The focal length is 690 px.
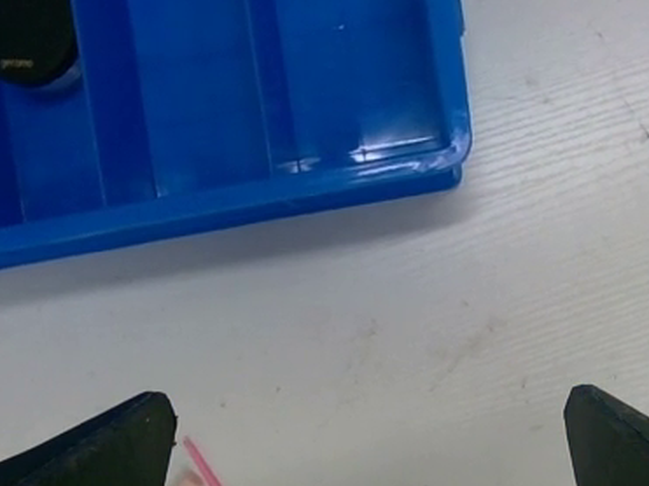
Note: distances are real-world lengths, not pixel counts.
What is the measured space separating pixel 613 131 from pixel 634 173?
2.4 centimetres

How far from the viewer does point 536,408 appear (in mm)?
350

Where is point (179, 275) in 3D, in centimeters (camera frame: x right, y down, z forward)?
(-8.0, 1.9, 39.2)

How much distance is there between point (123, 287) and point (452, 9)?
0.231 metres

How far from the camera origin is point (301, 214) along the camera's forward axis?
373 mm

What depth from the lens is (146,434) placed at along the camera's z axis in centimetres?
13.4

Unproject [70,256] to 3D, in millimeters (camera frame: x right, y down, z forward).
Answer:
(-139, 8, 397)

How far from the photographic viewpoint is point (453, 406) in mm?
358

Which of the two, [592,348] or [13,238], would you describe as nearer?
[13,238]

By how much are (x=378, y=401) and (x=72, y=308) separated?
7.13 inches

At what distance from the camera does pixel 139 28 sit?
0.398 meters

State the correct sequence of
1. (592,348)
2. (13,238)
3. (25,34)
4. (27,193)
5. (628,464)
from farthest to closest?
1. (27,193)
2. (25,34)
3. (592,348)
4. (13,238)
5. (628,464)

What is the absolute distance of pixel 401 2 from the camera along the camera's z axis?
374mm

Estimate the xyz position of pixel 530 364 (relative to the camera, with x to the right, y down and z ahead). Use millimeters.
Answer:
(108, 64, 352)

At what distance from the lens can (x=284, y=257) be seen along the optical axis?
1.251ft

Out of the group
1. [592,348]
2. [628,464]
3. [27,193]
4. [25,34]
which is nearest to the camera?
[628,464]

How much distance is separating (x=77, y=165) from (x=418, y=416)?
23.4 cm

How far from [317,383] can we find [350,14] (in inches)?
7.78

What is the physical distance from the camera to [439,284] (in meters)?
0.364

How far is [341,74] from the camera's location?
0.378 metres

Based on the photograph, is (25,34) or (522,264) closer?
(522,264)

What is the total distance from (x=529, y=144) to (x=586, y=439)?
25.6cm
